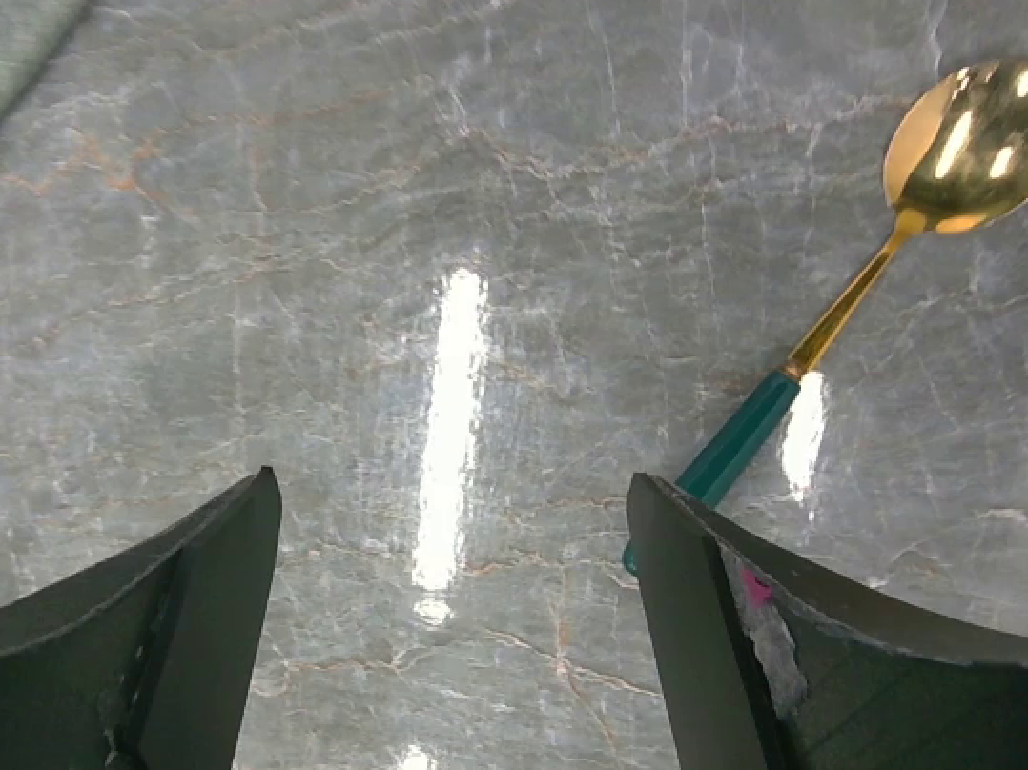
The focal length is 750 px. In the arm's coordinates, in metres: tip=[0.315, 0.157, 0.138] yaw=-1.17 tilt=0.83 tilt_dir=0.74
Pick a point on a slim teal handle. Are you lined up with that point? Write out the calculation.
Slim teal handle: pixel (708, 477)
Spot straight below the gripper: (575, 415)
Gap right in the image ≈ 0.045 m
Gap up in the image ≈ -0.018 m
Image right, in the arm's axes = (cos(yaw), sin(yaw)) = (cos(-1.17), sin(-1.17)) = (0.390, -0.921)
Image up, in the arm's axes = (-sin(yaw), cos(yaw)) = (0.921, 0.390)
Move = gap right · image right + gap up · image up = 0.045 · (0.390, -0.921) + (-0.018) · (0.921, 0.390) = (0.001, -0.048) m
Target = tip + move = (0.315, 0.157) + (0.001, -0.048) = (0.316, 0.109) m
Length of the move = √(0.001² + (-0.048)²) = 0.048 m
Lined up (within 0.02 m)? 0.048 ≥ 0.02, so no
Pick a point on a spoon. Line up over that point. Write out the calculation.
Spoon: pixel (981, 143)
Spot straight below the gripper: (575, 415)
Gap right in the image ≈ 0.112 m
Gap up in the image ≈ 0.080 m
Image right, in the arm's axes = (cos(yaw), sin(yaw)) = (cos(-1.17), sin(-1.17)) = (0.390, -0.921)
Image up, in the arm's axes = (-sin(yaw), cos(yaw)) = (0.921, 0.390)
Move = gap right · image right + gap up · image up = 0.112 · (0.390, -0.921) + 0.080 · (0.921, 0.390) = (0.117, -0.072) m
Target = tip + move = (0.315, 0.157) + (0.117, -0.072) = (0.432, 0.085) m
Length of the move = √(0.117² + (-0.072)²) = 0.137 m
Lined up before moving (within 0.02 m)? 0.137 ≥ 0.02, so no
